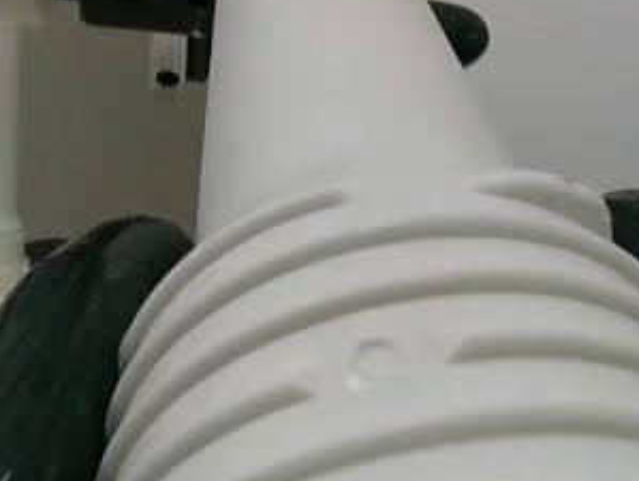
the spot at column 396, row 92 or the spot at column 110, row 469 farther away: spot at column 396, row 92
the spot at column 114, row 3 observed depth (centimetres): 16.0
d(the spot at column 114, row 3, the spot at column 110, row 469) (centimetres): 11.7
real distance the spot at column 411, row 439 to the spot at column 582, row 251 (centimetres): 1.9
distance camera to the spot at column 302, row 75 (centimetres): 8.9
